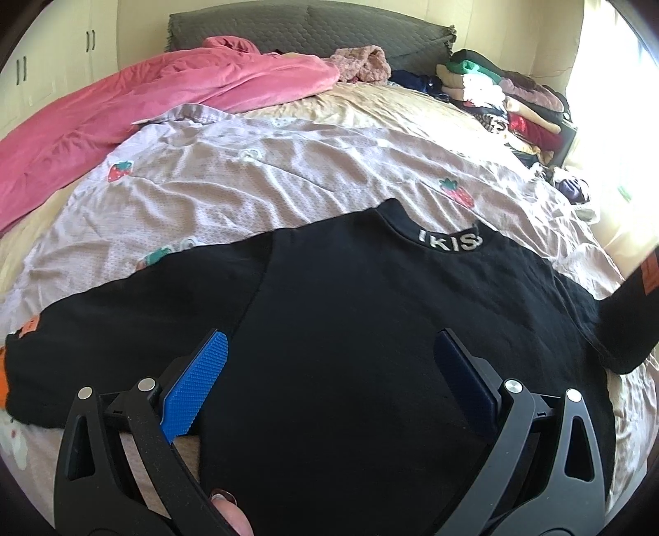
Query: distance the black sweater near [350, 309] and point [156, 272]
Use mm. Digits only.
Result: 164
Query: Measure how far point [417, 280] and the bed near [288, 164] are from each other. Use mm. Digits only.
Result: 220
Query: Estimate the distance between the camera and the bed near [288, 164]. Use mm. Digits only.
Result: 314
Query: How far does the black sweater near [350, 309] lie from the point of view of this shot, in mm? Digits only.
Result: 183
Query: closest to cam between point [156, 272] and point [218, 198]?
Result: point [156, 272]
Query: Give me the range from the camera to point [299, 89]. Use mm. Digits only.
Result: 690
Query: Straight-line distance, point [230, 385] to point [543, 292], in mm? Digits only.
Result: 330
